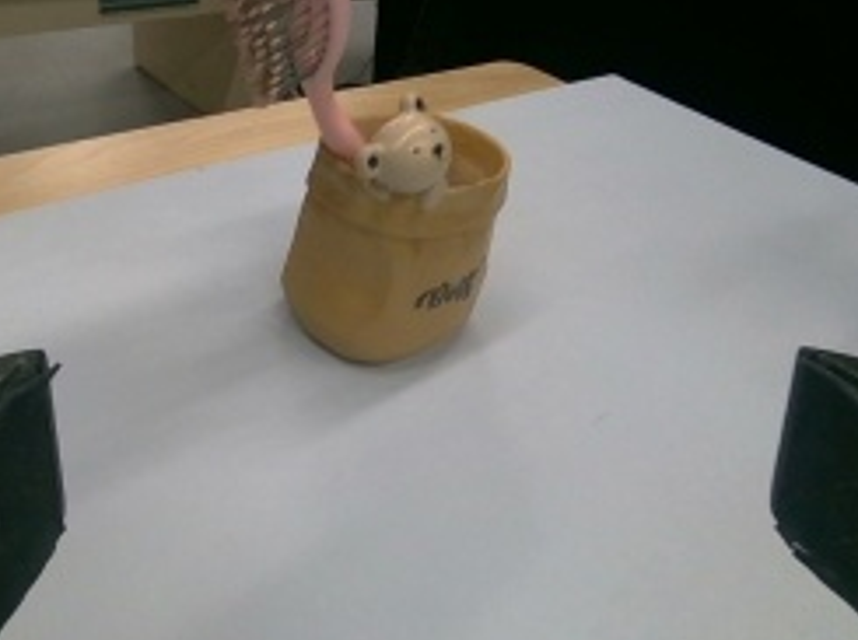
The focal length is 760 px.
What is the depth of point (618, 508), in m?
0.265
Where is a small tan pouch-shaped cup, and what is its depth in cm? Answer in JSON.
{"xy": [383, 264], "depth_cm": 27.6}
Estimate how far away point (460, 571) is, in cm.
23.6
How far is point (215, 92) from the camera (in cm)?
182.6
